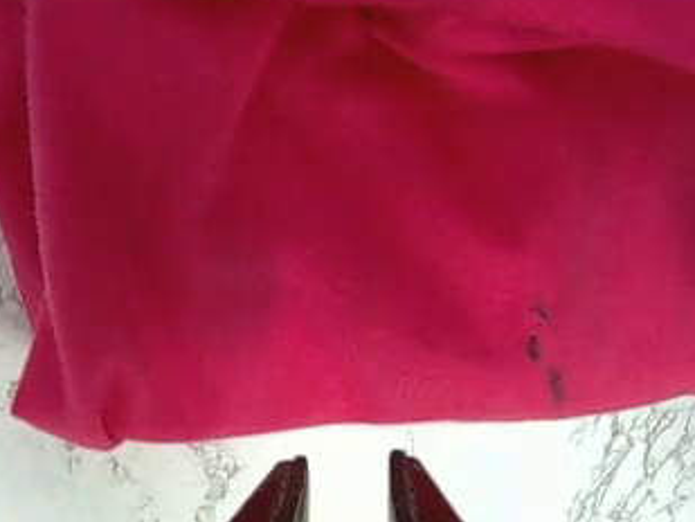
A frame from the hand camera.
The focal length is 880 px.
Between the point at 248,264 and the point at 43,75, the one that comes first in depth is the point at 43,75.
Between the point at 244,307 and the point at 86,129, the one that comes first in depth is the point at 86,129.
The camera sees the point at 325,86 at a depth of 16 cm.
